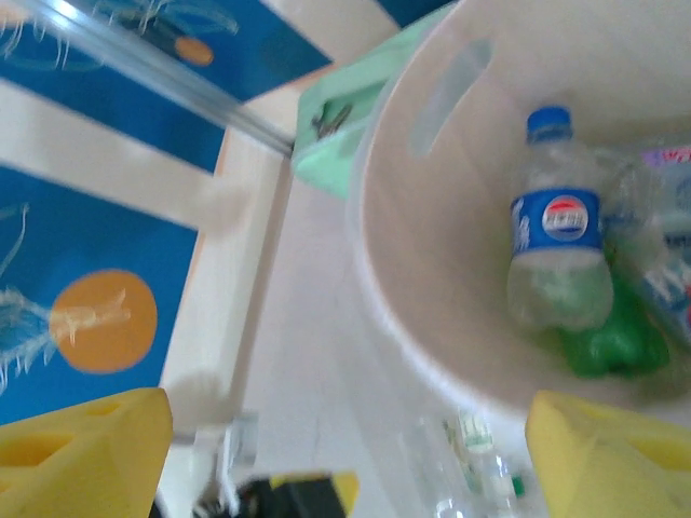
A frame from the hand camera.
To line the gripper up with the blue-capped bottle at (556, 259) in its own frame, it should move 6 inches to the right and 2 inches down.
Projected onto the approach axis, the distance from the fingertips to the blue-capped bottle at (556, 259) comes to 7 inches.
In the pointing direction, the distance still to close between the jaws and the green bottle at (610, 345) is 7 inches.
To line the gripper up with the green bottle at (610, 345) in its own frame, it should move 7 inches to the right and 5 inches down.
